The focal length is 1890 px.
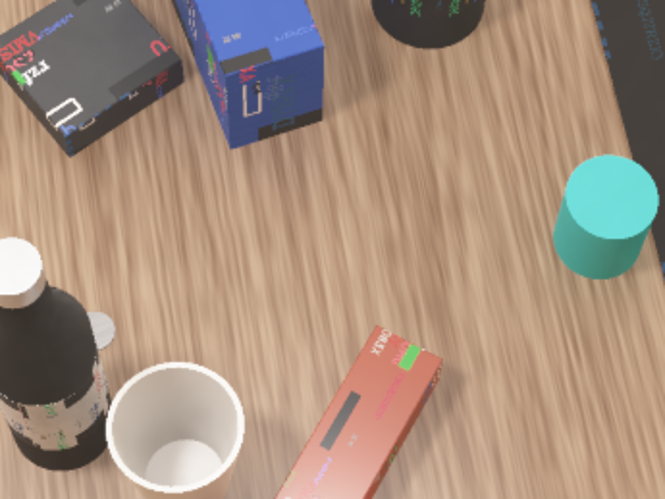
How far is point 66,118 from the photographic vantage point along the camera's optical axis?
3.861ft

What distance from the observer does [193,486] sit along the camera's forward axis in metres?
1.014

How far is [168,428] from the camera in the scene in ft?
3.622

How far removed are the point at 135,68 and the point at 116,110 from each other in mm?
29

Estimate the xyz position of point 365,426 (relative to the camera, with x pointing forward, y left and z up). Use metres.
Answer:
(1.091, -0.019, -0.102)

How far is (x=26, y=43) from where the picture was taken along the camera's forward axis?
1.198 m

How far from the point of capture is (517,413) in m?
1.135

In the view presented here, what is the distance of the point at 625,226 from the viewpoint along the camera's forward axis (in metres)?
1.119

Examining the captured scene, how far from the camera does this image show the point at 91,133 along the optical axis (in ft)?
3.914

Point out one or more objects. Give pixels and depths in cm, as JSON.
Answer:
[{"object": "box", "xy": [326, 492], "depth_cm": 107.5}, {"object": "bottle", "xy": [41, 361], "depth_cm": 97.5}, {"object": "cylinder", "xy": [604, 216], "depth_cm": 112.1}]

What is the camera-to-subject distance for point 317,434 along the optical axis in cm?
108.9

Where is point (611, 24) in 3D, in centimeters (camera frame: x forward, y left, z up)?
(205.1, -30.6, 24.7)
